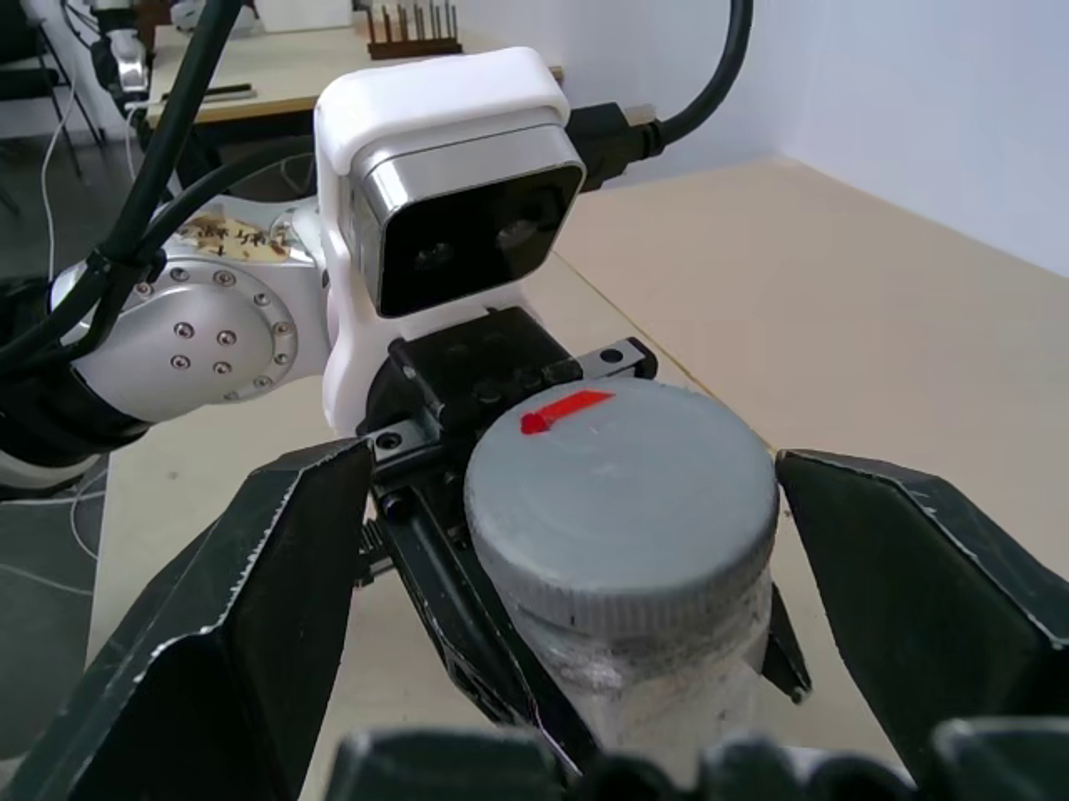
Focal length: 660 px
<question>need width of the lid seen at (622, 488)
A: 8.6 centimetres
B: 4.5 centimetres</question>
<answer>B</answer>
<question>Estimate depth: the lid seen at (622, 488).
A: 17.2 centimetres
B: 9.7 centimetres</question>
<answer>B</answer>
